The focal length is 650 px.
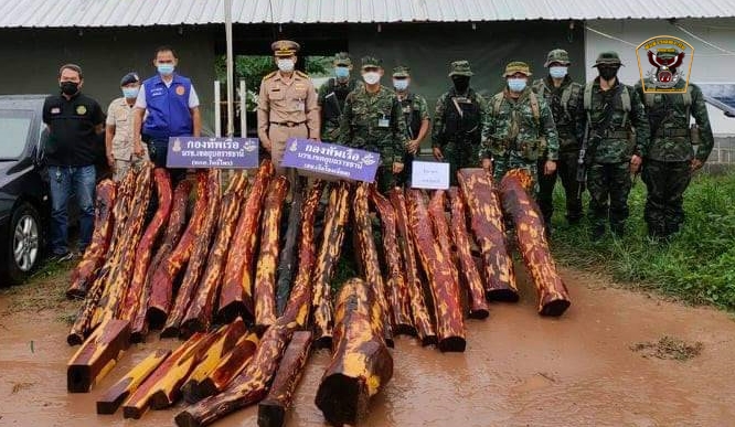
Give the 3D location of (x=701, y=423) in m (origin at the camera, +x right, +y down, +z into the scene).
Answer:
(1.87, 1.17, 3.65)

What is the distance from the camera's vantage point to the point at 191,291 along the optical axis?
17.0 ft

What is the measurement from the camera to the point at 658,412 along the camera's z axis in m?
3.78

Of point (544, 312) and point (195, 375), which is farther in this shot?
point (544, 312)

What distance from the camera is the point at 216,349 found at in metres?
4.32

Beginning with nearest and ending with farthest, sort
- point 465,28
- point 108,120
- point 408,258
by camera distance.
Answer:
point 408,258, point 108,120, point 465,28

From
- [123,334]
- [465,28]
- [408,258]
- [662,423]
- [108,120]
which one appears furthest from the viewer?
[465,28]

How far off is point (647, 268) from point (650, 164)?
4.22 ft

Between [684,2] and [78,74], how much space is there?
9601 millimetres

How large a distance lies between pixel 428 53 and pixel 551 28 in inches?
81.4

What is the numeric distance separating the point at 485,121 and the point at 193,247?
335cm

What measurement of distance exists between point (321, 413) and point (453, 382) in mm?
913

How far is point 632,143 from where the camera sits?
6.71 m

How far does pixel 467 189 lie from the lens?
6.29m

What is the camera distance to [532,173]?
6.90 metres

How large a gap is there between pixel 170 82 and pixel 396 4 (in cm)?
563

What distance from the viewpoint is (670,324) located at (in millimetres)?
5156

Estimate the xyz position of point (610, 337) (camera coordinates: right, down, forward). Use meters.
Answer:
(1.84, 0.93, 4.93)

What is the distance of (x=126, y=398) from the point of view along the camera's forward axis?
3.87 meters

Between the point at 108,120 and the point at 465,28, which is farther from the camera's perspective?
the point at 465,28

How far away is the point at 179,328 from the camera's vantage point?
4887mm

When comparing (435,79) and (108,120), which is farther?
(435,79)

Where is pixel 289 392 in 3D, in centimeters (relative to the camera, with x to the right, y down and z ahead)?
(-45, 104, 379)
